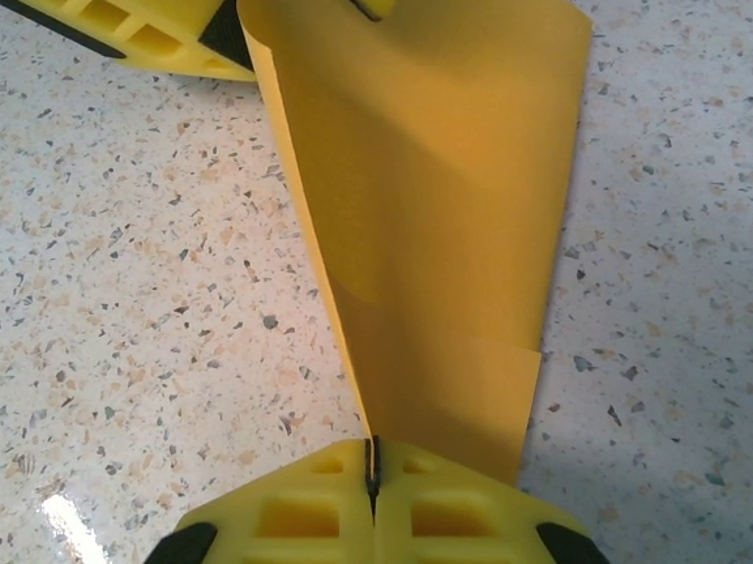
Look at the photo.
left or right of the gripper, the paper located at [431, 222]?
right
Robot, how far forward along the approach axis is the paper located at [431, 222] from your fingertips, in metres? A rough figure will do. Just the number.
0.05
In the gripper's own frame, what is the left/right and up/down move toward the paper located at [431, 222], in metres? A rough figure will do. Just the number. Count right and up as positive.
[0.01, 0.03]
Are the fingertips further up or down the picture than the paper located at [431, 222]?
down
